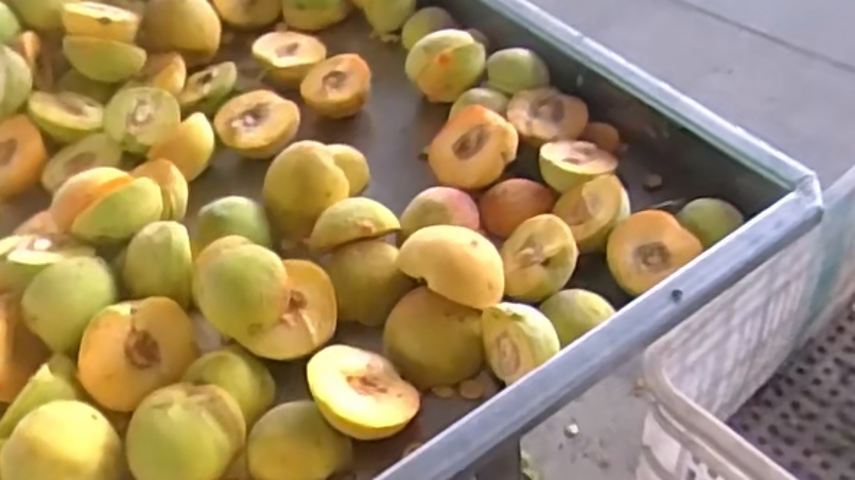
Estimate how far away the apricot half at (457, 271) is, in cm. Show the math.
Endpoints: (402, 244), (503, 294)
True size: about 7.1 cm
Apparent size = sqrt((503 - 402)^2 + (294 - 244)^2) = 113 px
Focal length: about 800 px
Distance from the camera = focal length * true size / apparent size = 800 * 7.1 / 113 = 50.3 cm
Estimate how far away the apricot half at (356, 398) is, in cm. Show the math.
Endpoints: (310, 392), (419, 392)
True size: about 6.3 cm
Apparent size = 419 - 310 = 109 px
Distance from the camera = focal length * true size / apparent size = 800 * 6.3 / 109 = 46.2 cm
